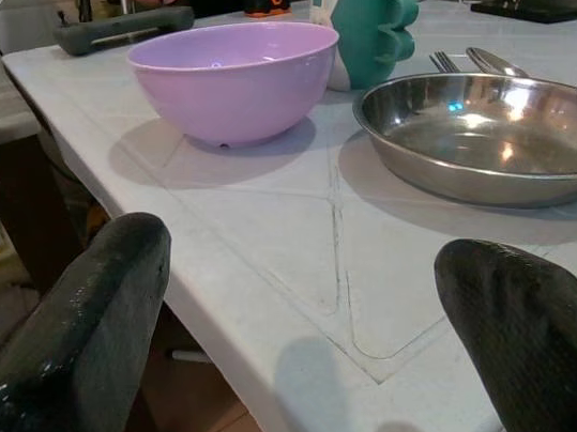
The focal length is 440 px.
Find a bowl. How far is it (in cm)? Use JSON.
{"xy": [232, 74], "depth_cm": 24.3}
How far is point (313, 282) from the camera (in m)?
0.187
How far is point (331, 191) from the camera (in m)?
0.251
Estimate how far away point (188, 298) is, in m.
0.200
